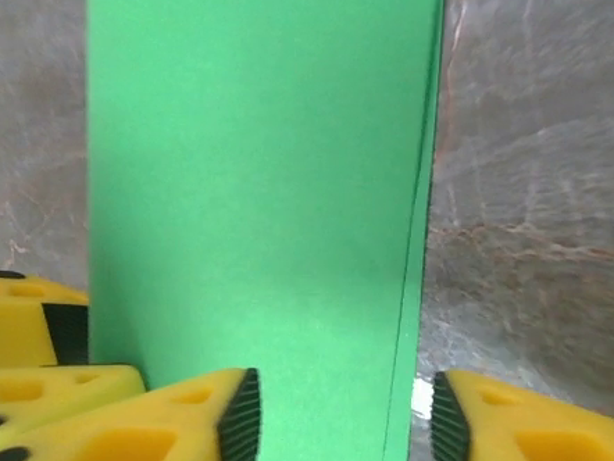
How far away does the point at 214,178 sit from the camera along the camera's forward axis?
12.3 centimetres

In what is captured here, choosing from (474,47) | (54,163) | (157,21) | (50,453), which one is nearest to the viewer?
(50,453)

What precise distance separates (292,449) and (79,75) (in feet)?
0.421

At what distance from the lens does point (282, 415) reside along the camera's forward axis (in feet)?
0.431

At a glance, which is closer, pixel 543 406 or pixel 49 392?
pixel 543 406

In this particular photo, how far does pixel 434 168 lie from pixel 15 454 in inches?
3.15

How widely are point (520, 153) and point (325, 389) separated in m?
0.068

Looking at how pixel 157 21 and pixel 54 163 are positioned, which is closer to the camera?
pixel 157 21

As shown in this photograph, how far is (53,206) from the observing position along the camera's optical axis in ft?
0.639

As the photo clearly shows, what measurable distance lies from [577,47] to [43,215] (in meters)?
0.181

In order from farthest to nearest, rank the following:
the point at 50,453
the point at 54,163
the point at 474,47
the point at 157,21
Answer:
the point at 54,163 > the point at 157,21 > the point at 474,47 > the point at 50,453

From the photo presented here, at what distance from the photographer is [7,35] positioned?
19.5cm

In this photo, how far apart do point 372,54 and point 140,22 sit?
52 millimetres

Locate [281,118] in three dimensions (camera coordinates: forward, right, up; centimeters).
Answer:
(11.5, -0.5, 2.4)

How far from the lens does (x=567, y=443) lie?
70mm

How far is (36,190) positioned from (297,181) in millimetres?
126

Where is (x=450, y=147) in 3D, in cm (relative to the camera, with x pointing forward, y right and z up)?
(10.3, 2.8, 1.6)

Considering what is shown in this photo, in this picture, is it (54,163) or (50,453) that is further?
(54,163)

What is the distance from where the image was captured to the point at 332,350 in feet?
0.406

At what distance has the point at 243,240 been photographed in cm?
12.4

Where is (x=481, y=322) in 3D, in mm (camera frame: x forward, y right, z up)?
(106, 34, -18)

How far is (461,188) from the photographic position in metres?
0.103

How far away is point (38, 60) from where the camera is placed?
0.611ft
